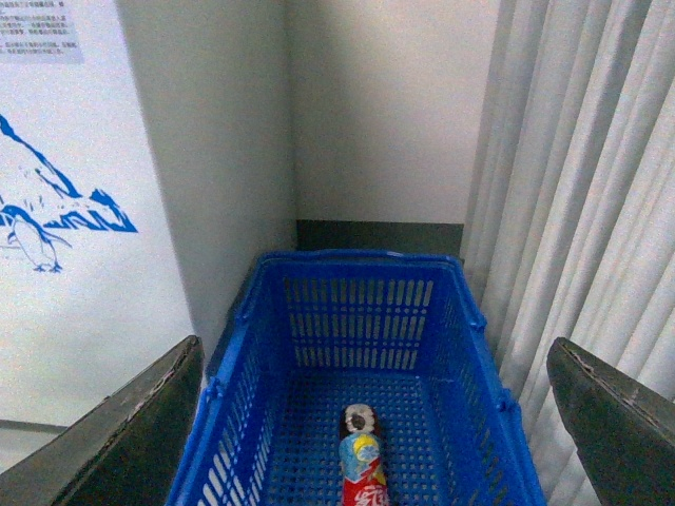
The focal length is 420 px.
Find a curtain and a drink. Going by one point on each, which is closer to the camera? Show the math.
Curtain: pixel (591, 189), depth ≈ 42.9 cm
Drink: pixel (362, 464), depth ≈ 58.0 cm
Compare the depths: 42.9 < 58.0
Closer to the camera: curtain
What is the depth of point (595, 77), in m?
0.41
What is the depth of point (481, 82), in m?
0.73
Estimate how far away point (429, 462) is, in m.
0.64
